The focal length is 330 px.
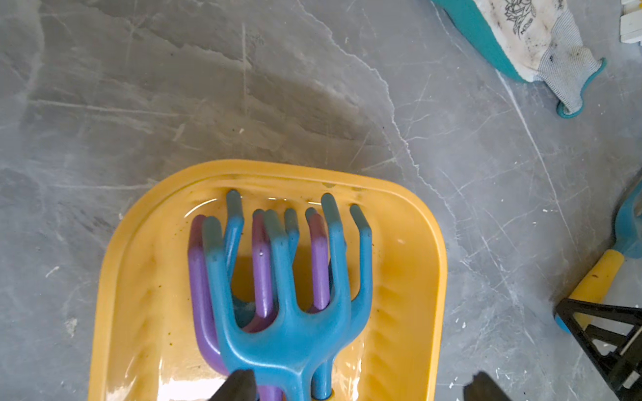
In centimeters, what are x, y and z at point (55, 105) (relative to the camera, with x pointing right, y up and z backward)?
(-13.2, 4.5, -18.1)

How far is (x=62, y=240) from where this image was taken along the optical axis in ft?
0.61

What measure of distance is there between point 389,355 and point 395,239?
74 mm

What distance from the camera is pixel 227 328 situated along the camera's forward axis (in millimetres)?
167

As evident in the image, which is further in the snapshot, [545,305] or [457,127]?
[545,305]

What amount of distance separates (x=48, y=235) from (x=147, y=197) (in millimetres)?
88

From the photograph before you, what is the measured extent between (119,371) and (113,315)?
3.1 centimetres

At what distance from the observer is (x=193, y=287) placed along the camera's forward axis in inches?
6.81

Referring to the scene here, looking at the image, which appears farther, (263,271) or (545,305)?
(545,305)

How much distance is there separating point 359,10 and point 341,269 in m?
0.17

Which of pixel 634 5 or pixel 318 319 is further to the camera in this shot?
pixel 634 5

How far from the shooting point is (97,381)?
133 mm

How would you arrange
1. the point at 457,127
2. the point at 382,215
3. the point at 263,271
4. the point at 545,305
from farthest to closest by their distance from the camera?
the point at 545,305
the point at 457,127
the point at 382,215
the point at 263,271

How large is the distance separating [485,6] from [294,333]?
256mm

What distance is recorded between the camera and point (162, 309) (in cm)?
19.8

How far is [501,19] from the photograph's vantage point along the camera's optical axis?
249 mm

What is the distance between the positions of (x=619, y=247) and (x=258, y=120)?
0.40 metres

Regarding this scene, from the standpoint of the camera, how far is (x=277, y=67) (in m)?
0.21

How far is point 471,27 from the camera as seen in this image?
245 millimetres

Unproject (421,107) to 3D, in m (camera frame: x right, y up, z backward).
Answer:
(0.078, 0.067, -0.247)

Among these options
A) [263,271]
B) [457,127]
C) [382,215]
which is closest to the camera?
[263,271]

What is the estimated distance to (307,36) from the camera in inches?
8.54

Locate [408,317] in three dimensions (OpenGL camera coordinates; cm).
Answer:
(5.7, -6.9, -20.4)
